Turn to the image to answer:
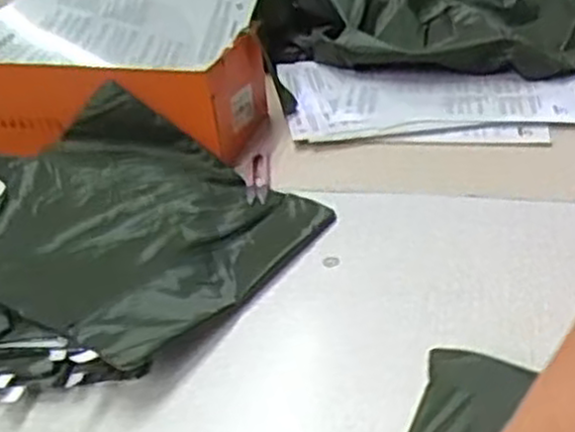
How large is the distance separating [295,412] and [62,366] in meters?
0.169

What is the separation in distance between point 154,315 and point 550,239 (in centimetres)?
35.1

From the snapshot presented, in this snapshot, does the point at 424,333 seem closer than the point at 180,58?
Yes

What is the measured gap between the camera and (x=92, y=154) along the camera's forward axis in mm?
790

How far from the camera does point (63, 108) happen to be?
0.831 meters

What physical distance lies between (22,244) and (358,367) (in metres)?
0.321

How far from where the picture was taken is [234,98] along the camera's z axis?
0.852 meters

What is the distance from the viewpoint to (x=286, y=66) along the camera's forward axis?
105.1cm

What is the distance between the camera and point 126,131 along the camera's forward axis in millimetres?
805

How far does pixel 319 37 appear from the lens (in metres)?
1.046

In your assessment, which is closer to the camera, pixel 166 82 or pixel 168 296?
pixel 168 296

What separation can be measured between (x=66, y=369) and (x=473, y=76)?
635 mm

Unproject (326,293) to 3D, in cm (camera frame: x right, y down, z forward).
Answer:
(3.3, 6.5, 65.7)

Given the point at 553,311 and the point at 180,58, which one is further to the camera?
the point at 180,58

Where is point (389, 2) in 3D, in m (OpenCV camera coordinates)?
(0.143, -0.298, 1.080)

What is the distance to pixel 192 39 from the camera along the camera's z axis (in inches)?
35.84

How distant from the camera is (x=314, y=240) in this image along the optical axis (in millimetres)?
716

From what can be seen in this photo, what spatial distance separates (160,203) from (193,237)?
0.242 feet

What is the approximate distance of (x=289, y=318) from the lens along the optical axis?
0.633 meters

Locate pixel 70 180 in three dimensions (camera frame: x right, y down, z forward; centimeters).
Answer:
(-20.3, -3.4, 77.1)

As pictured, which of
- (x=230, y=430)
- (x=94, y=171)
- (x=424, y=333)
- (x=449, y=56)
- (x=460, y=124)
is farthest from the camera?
(x=449, y=56)

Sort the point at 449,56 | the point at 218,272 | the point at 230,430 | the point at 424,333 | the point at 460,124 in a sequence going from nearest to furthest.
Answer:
the point at 230,430 < the point at 424,333 < the point at 218,272 < the point at 460,124 < the point at 449,56

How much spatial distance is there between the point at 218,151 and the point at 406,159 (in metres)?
0.202
